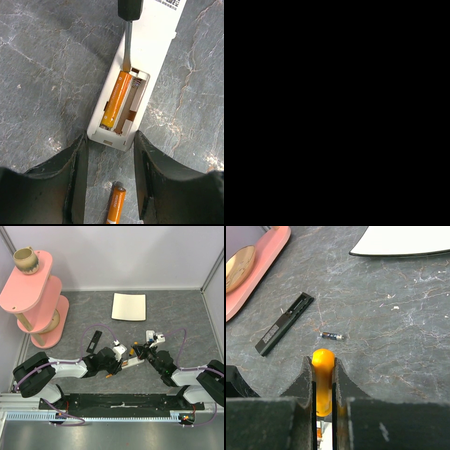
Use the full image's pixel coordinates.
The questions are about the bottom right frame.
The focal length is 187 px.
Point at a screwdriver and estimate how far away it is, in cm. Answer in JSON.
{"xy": [322, 393], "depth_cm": 13.4}
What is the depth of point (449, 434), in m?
0.032
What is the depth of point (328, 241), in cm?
45.0
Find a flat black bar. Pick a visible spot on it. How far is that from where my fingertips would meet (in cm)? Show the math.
Where the fingertips would meet: pixel (324, 363), depth ≈ 14.9 cm
Flat black bar: pixel (284, 323), depth ≈ 35.9 cm
Forward = object depth − fingertip depth = 35.9 − 14.9 = 21.0 cm
Right of the fingertips ≈ -8.0 cm
Down from the fingertips ≈ -5.0 cm
Straight-line distance = √(forward² + right² + down²) = √(21.0² + (-8.0)² + (-5.0)²) = 23.0 cm
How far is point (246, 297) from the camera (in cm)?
50.5
